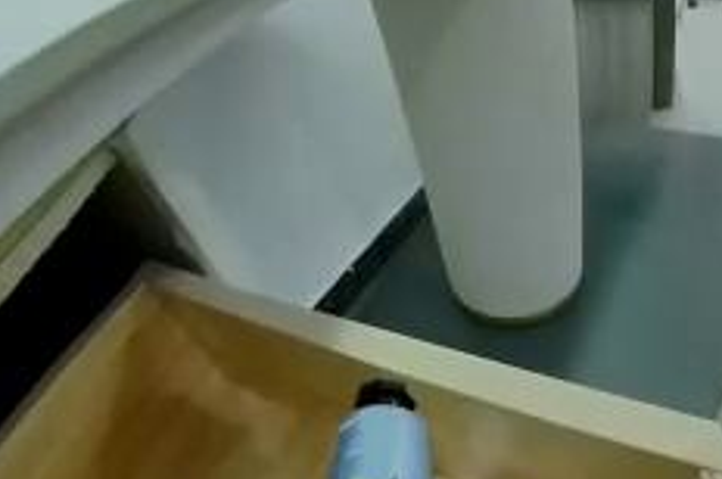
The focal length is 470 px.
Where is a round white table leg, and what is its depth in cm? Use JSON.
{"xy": [474, 17], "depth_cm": 53.4}
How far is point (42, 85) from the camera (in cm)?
7.3
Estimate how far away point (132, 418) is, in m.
0.26
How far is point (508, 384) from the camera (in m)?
0.15
